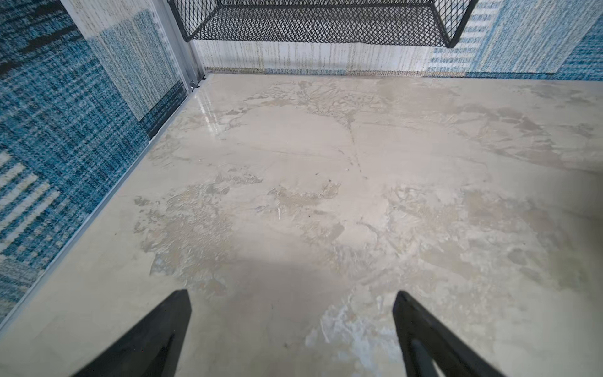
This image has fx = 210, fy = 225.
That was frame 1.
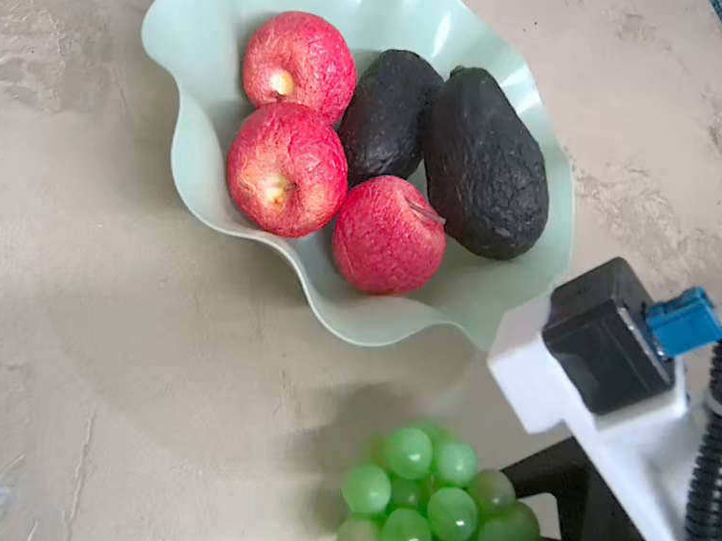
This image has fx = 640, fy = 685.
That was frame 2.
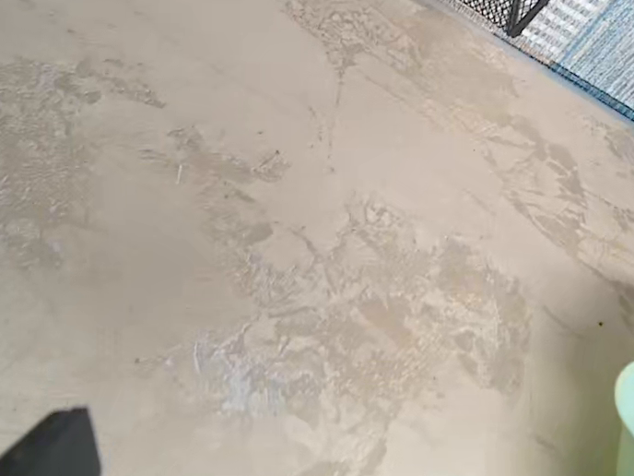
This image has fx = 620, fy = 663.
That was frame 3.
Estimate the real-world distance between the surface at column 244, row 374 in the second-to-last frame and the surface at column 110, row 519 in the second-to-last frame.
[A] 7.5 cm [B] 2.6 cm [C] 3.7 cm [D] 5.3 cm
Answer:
[A] 7.5 cm
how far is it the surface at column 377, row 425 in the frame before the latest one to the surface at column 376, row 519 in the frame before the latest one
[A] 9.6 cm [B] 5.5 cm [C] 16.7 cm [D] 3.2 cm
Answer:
[B] 5.5 cm
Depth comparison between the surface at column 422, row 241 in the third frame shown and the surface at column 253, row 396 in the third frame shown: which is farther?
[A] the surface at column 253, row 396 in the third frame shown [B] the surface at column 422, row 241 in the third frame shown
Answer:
[B] the surface at column 422, row 241 in the third frame shown
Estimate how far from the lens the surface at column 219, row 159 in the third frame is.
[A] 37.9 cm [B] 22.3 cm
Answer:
[A] 37.9 cm
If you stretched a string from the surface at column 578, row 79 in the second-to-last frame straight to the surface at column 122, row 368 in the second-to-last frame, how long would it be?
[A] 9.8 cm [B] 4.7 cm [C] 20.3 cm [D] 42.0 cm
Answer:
[D] 42.0 cm
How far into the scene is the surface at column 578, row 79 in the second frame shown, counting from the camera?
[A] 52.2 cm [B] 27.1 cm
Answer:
[A] 52.2 cm
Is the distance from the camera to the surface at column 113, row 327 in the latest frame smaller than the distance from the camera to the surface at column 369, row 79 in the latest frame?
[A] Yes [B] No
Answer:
[A] Yes
